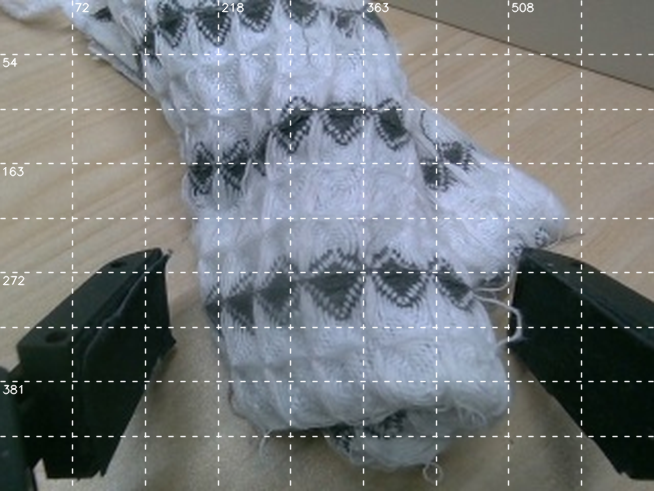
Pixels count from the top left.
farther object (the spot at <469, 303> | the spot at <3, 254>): the spot at <3, 254>
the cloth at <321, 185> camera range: 8 cm
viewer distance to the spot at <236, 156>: 10 cm
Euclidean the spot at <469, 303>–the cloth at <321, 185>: 3 cm
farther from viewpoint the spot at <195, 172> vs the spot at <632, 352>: the spot at <195, 172>
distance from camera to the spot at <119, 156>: 13 cm
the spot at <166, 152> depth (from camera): 13 cm
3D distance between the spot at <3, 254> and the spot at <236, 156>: 7 cm
